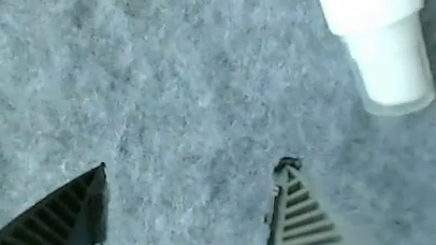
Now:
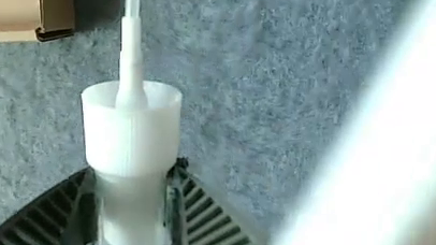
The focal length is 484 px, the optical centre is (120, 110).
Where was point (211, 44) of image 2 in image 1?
out of view
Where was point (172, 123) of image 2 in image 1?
moved
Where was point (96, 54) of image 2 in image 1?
out of view
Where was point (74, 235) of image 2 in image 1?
on the gripper
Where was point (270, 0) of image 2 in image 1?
hidden
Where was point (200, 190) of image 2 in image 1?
on the gripper
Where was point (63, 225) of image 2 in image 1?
on the gripper
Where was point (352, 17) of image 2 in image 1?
out of view
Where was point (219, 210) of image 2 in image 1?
on the gripper
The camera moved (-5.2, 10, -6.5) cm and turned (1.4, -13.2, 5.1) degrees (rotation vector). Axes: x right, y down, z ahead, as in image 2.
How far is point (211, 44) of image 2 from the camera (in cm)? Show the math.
In image 1: out of view, so can't triangulate
Estimated depth ~ 24.4 cm
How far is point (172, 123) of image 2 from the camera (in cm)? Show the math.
In image 1: it moved, so can't triangulate
Estimated depth ~ 12.5 cm
